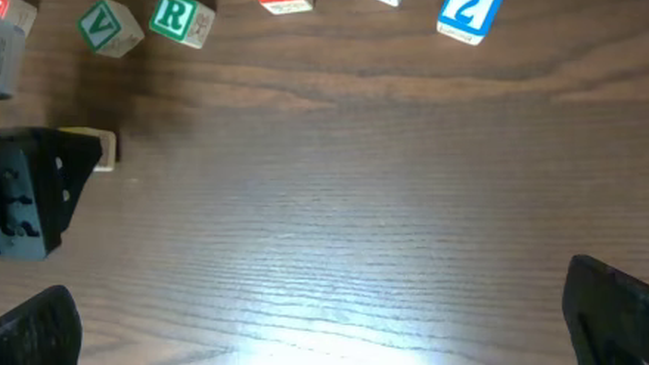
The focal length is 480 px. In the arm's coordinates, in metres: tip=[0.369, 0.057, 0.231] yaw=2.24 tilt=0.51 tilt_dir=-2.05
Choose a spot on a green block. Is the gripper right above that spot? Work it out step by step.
Green block: at (171, 19)
Where the gripper would land: (383, 197)
Error right in the image ≈ -0.142 m
Error up in the image ≈ 0.121 m
Image right, in the arm's axes = (cos(yaw), sin(yaw)) = (cos(2.24), sin(2.24)) = (-0.620, 0.784)
Image up, in the arm's axes = (-sin(yaw), cos(yaw)) = (-0.784, -0.620)
Move = error right × image right + error up × image up = -0.142 × (-0.620, 0.784) + 0.121 × (-0.784, -0.620) = (-0.007, -0.186) m
Goal = tip + move = (0.369, 0.057) + (-0.007, -0.186) = (0.362, -0.129) m
Distance to move = √((-0.007)² + (-0.186)²) = 0.186 m
Lined up (within 0.02 m)? 0.186 ≥ 0.02, so no
